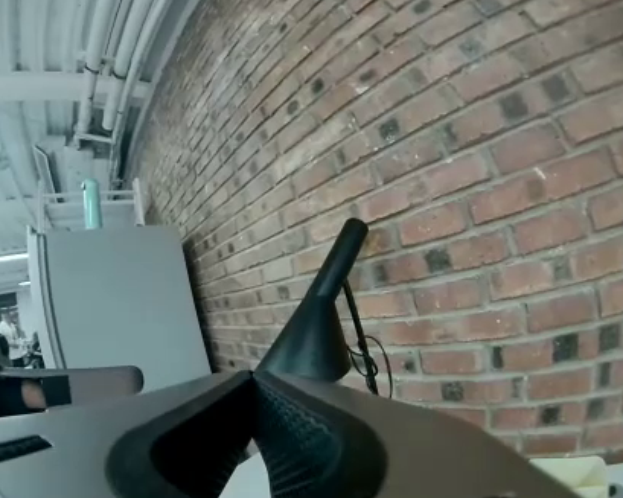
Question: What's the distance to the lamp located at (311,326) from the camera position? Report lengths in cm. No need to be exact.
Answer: about 31 cm

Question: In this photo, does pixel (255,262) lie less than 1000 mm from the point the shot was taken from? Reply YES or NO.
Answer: YES

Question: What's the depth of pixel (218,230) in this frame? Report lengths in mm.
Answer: about 734 mm

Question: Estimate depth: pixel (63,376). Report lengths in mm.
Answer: about 76 mm

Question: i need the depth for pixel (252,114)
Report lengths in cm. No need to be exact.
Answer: about 58 cm

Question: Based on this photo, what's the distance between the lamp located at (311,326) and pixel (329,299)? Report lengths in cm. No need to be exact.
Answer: about 5 cm

